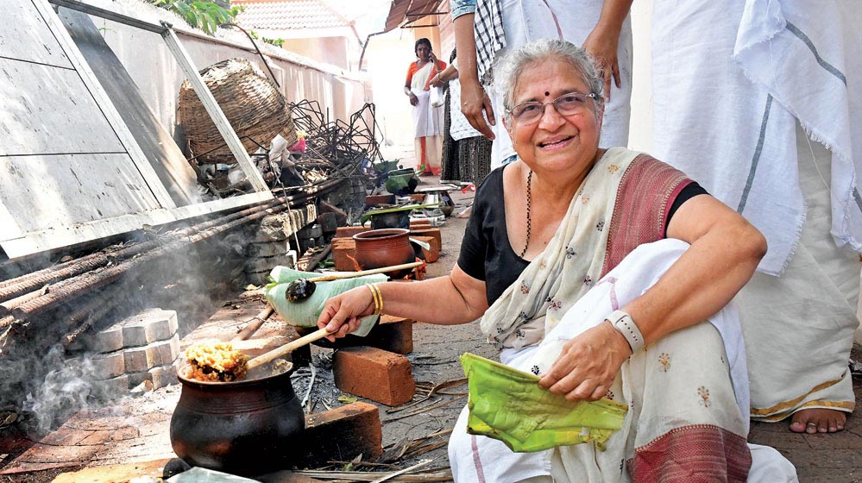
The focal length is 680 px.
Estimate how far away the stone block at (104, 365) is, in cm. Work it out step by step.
Endpoints: (88, 369), (125, 362)
Real span: about 16.8 cm
Apparent span = sqrt((125 - 88)^2 + (369 - 362)^2) = 38 px
Distance = focal length * real span / apparent span = 680 * 16.8 / 38 = 300.6 cm
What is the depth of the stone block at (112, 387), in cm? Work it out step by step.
Endpoints: (91, 392), (129, 384)
Real span: about 18.0 cm
Apparent span = sqrt((129 - 91)^2 + (392 - 384)^2) = 39 px
Distance = focal length * real span / apparent span = 680 * 18.0 / 39 = 313.8 cm
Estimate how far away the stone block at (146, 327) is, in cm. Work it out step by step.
Endpoints: (122, 334), (177, 319)
Real span: about 27.5 cm
Apparent span = sqrt((177 - 122)^2 + (334 - 319)^2) = 57 px
Distance = focal length * real span / apparent span = 680 * 27.5 / 57 = 328.1 cm
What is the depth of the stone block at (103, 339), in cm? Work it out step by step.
Endpoints: (87, 345), (123, 336)
Real span: about 16.9 cm
Apparent span = sqrt((123 - 87)^2 + (345 - 336)^2) = 37 px
Distance = focal length * real span / apparent span = 680 * 16.9 / 37 = 310.6 cm
